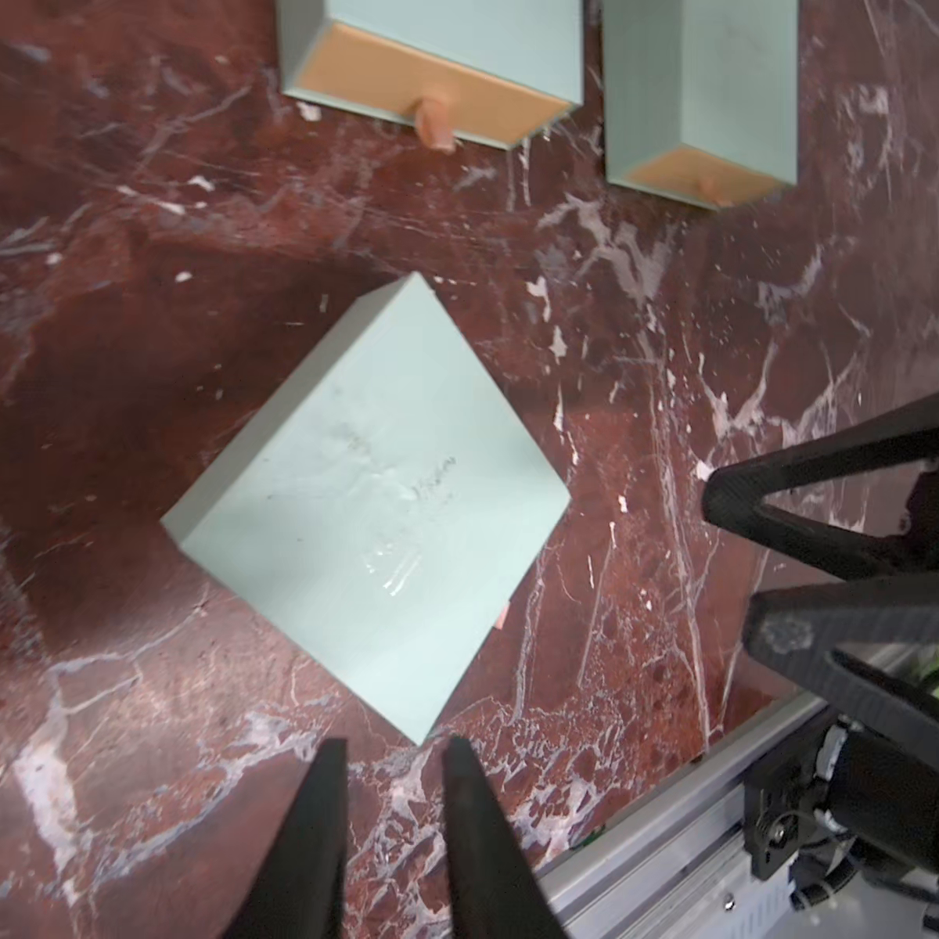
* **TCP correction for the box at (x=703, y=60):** 12.5 cm right, then 13.0 cm up
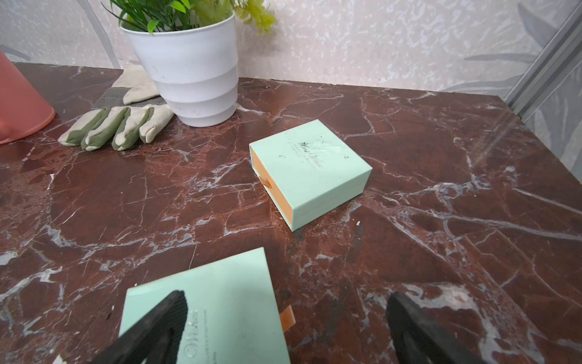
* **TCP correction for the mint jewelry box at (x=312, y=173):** 2.4 cm right, then 0.9 cm up
